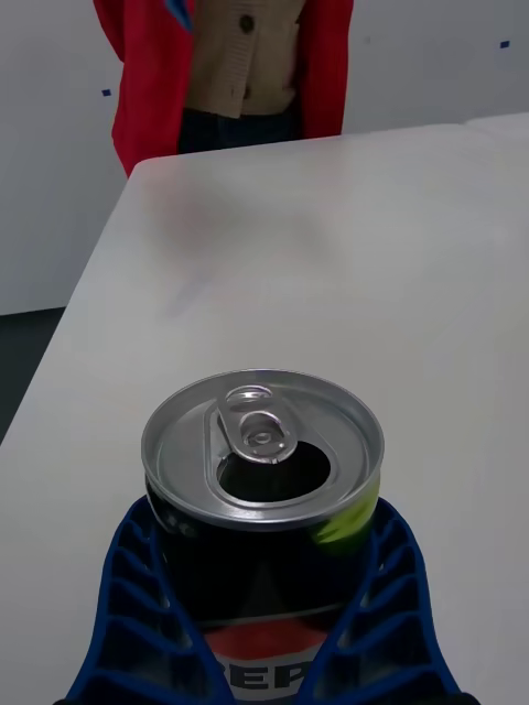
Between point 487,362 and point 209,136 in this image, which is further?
point 209,136

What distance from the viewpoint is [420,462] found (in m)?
0.22

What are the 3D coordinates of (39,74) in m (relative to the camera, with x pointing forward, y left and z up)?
(1.291, 0.666, 0.851)

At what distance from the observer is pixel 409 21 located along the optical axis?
51.17 inches

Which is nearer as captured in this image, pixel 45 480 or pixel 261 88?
pixel 45 480

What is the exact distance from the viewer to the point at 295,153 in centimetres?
70.3

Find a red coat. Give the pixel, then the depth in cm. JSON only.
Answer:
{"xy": [144, 67], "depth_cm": 71.4}

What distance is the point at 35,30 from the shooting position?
48.46 inches

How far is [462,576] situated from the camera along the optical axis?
0.17m

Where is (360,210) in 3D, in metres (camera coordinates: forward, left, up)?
(0.496, -0.116, 0.166)

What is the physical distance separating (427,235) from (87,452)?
0.37m

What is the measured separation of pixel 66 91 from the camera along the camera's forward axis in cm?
132.0

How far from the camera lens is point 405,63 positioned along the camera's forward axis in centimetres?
135.5

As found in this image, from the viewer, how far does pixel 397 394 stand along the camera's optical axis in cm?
25.8

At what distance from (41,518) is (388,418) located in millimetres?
184

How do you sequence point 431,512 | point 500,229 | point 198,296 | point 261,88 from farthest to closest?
point 261,88 > point 500,229 > point 198,296 > point 431,512

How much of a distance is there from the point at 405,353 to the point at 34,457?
23.2cm

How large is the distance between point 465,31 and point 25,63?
52.79 inches

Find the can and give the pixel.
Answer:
[266, 519]
